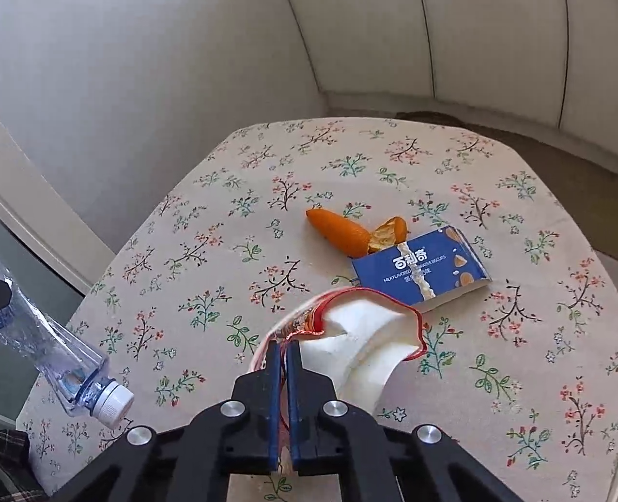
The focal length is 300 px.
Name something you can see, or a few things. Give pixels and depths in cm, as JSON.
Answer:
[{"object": "table", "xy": [532, 344], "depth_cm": 16.9}, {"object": "orange peel", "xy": [350, 233], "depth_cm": 25.2}, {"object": "blue biscuit box", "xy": [420, 267], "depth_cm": 21.6}, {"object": "red paper noodle cup", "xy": [362, 340], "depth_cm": 13.4}]

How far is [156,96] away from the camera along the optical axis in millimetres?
480

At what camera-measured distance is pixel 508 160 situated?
0.289 metres

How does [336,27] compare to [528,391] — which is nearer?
[528,391]

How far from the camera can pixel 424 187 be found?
0.283 m

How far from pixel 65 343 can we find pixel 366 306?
0.182 meters

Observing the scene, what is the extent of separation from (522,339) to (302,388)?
0.186 metres

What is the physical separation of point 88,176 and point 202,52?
37.0 centimetres

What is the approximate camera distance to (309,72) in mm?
868

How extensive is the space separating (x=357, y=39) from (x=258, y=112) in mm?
382

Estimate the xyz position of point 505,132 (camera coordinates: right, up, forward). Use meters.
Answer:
(0.611, 0.376, 0.723)

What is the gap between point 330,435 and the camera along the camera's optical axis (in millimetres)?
67

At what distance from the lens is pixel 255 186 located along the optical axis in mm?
349

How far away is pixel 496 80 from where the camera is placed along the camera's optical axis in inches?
23.65

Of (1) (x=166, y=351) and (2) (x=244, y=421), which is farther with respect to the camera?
(1) (x=166, y=351)

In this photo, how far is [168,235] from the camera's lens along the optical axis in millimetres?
353

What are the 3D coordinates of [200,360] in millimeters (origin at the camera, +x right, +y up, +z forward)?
(-92, -93, 231)
